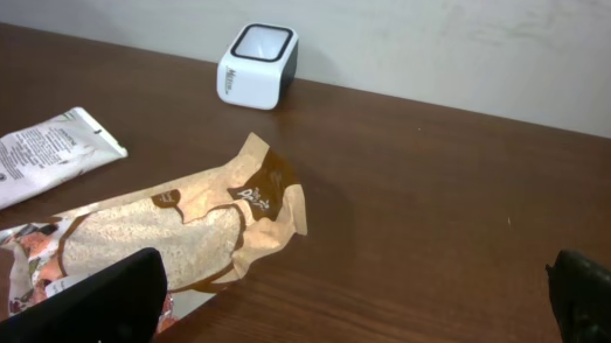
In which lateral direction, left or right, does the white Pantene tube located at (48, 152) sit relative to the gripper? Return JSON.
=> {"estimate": "left"}
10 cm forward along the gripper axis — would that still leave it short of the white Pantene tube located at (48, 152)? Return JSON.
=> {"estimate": true}
